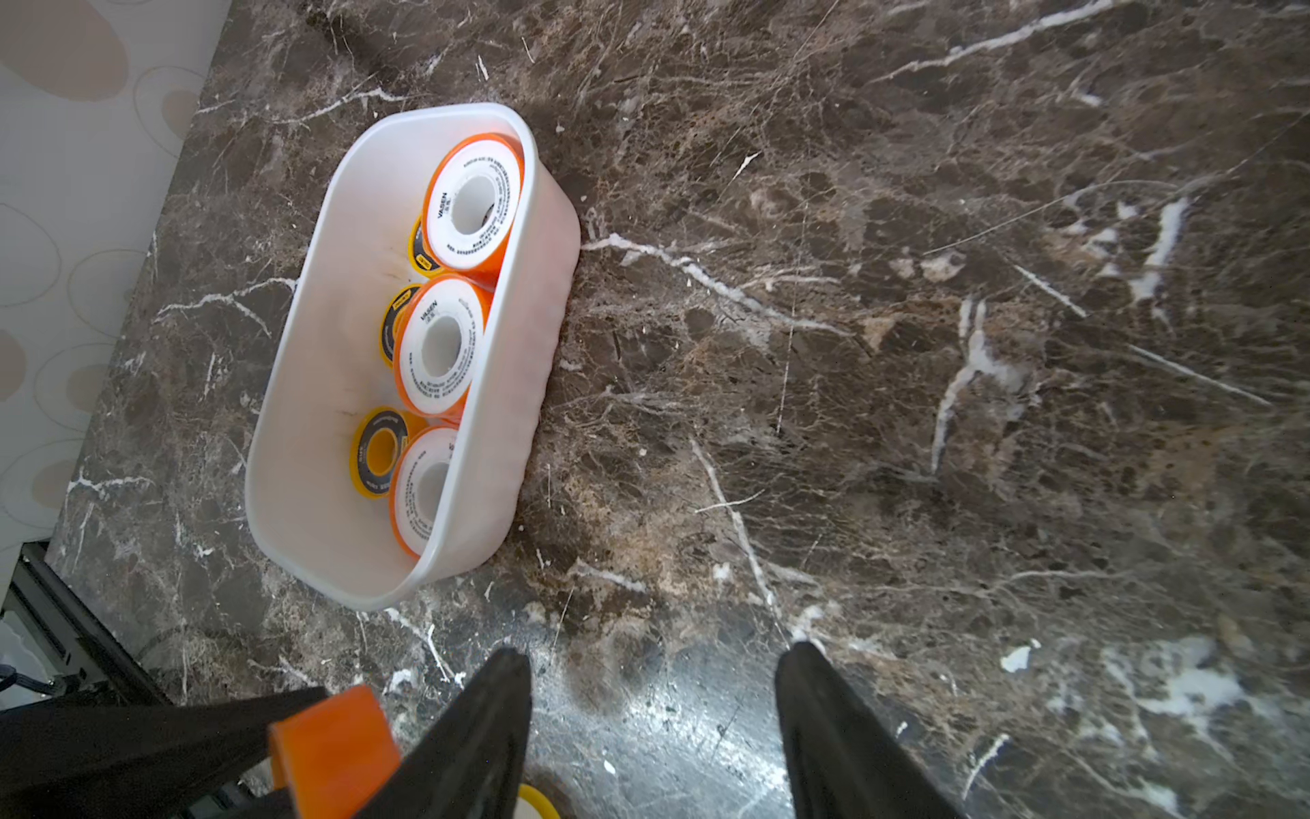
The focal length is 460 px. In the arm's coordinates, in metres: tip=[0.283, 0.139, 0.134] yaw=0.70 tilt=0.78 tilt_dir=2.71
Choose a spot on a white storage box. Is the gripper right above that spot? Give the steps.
White storage box: at (321, 527)
Where the gripper would land: (760, 588)
Error right in the image ≈ -0.252 m
Error up in the image ≈ 0.022 m
Image right, in the arm's axes = (cos(yaw), sin(yaw)) = (cos(0.70), sin(0.70)) = (0.765, 0.644)
Image up, in the arm's axes = (-sin(yaw), cos(yaw)) = (-0.644, 0.765)
Move = error right × image right + error up × image up = -0.252 × (0.765, 0.644) + 0.022 × (-0.644, 0.765) = (-0.207, -0.145) m
New position = tip + move = (0.283, 0.139) + (-0.207, -0.145) = (0.076, -0.006) m
Distance to move = √((-0.207)² + (-0.145)²) = 0.253 m
Lined up (within 0.02 m)? 0.253 ≥ 0.02, so no
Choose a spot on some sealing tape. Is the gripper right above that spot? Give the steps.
Sealing tape: at (471, 206)
Where the gripper would land: (760, 588)
Error right in the image ≈ -0.144 m
Error up in the image ≈ 0.186 m
Image right, in the arm's axes = (cos(yaw), sin(yaw)) = (cos(0.70), sin(0.70)) = (0.765, 0.644)
Image up, in the arm's axes = (-sin(yaw), cos(yaw)) = (-0.644, 0.765)
Move = error right × image right + error up × image up = -0.144 × (0.765, 0.644) + 0.186 × (-0.644, 0.765) = (-0.230, 0.050) m
New position = tip + move = (0.283, 0.139) + (-0.230, 0.050) = (0.053, 0.189) m
Distance to move = √((-0.230)² + 0.050²) = 0.235 m
Lined up (within 0.02 m)? 0.235 ≥ 0.02, so no
